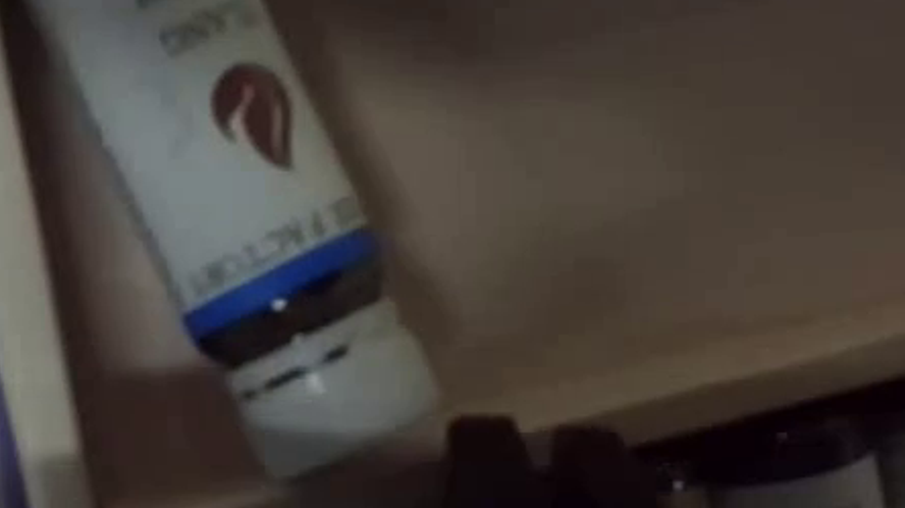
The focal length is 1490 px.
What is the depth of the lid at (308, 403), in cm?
17.2
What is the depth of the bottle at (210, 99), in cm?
16.8
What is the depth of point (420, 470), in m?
0.172
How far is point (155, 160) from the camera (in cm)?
16.3
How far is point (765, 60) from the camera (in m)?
0.208
